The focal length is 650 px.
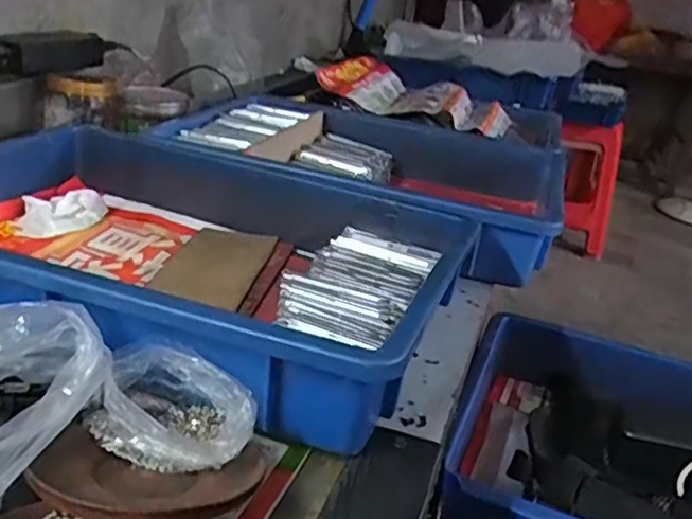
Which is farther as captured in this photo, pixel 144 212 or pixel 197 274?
pixel 144 212

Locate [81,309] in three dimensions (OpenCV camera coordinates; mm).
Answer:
(-148, 28, 365)

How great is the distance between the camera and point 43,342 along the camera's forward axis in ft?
1.207

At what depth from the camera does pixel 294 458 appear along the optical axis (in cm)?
37.9

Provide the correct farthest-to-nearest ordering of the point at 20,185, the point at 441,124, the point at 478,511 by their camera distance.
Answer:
the point at 441,124 > the point at 20,185 > the point at 478,511

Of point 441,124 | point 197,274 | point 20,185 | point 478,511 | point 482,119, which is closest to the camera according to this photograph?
point 478,511

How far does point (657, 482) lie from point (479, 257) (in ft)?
0.840

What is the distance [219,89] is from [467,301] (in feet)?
2.116

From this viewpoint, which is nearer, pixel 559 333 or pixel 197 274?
pixel 197 274

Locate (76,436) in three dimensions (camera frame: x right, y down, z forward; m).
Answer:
(-0.145, 0.096, 0.352)

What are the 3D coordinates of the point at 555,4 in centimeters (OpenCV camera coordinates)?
(60.4, -73.3, 188.3)

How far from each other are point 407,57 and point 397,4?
0.513 meters

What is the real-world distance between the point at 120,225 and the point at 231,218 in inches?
4.24

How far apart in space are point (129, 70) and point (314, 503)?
25.52 inches

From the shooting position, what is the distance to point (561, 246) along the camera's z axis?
8.130ft

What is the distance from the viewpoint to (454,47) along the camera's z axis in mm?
1574

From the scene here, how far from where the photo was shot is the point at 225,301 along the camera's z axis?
0.506m

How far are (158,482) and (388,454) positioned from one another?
0.130 metres

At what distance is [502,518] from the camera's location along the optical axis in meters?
0.467

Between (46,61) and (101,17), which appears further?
(101,17)

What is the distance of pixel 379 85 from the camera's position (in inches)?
42.33

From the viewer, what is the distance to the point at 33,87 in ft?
2.309

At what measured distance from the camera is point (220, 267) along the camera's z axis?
55.5cm
